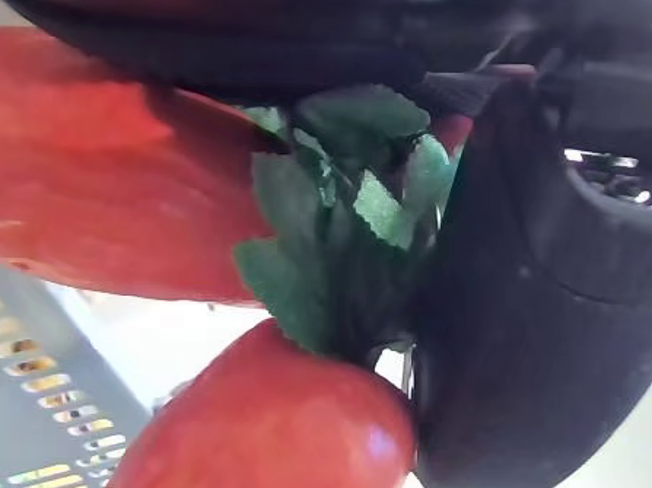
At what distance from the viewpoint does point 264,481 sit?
0.209ft

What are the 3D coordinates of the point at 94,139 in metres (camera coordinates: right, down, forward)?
(-0.034, -0.015, 0.070)

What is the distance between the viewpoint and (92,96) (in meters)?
0.07

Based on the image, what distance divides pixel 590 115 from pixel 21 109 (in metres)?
0.08

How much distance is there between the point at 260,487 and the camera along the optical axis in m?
0.06

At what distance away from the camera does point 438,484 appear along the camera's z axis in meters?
0.07

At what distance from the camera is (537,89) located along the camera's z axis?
0.04 metres

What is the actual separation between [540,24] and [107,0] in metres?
0.05

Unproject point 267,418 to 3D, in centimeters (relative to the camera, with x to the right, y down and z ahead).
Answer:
(-0.8, 2.5, 6.6)

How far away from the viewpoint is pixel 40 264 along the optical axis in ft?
0.27

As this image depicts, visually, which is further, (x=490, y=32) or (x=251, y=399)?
(x=251, y=399)

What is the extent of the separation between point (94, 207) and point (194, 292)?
0.02 metres

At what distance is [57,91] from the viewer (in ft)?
0.23

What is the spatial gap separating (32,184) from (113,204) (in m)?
0.01

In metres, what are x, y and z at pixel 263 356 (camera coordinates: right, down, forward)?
(-0.010, 0.018, 0.072)

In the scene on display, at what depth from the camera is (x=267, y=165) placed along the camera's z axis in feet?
0.22

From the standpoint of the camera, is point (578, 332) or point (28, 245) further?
point (28, 245)

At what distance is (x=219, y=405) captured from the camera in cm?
6.9

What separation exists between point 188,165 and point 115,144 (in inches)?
0.41

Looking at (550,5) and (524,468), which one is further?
(524,468)
